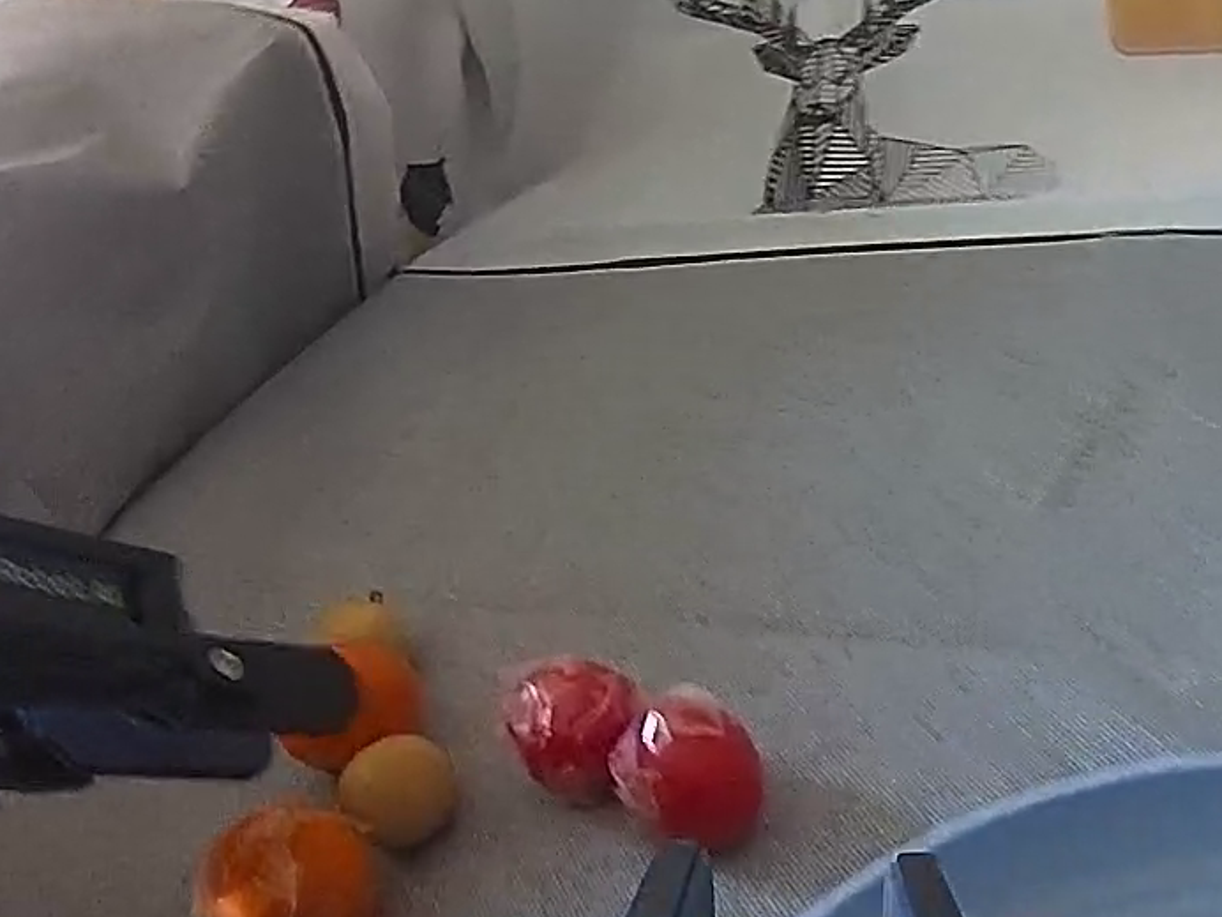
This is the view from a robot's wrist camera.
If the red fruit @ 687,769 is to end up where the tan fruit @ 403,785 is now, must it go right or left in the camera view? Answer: Left
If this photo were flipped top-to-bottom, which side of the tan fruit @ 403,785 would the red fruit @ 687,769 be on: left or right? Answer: Right
